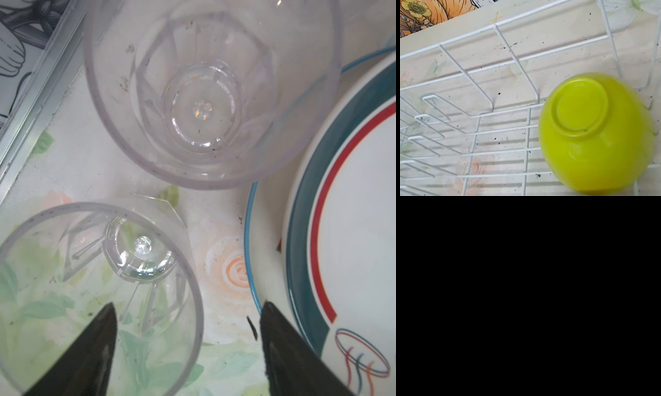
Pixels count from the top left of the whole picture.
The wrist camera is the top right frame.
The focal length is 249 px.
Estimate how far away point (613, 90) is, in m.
0.21
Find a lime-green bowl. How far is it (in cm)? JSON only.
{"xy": [596, 131], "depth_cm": 19.6}
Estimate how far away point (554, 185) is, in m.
0.27
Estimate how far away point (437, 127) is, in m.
0.41
